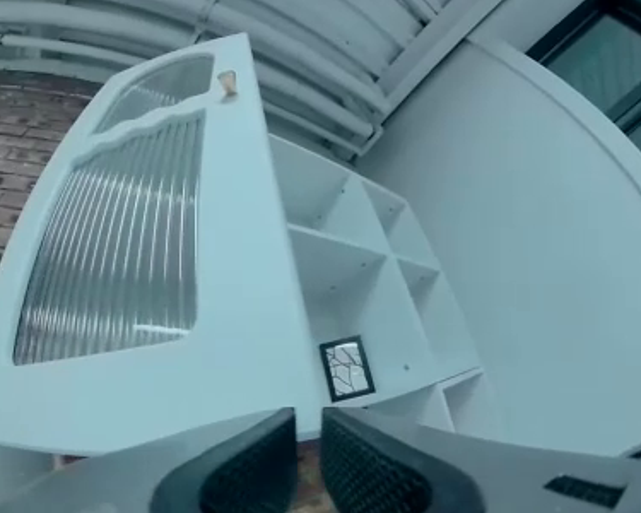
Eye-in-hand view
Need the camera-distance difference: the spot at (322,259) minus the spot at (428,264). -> Roughly -20.1 cm
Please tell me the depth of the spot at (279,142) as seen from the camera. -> Roughly 65.3 cm
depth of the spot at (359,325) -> Roughly 66.9 cm
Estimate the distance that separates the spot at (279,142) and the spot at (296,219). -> Roughly 30.4 cm
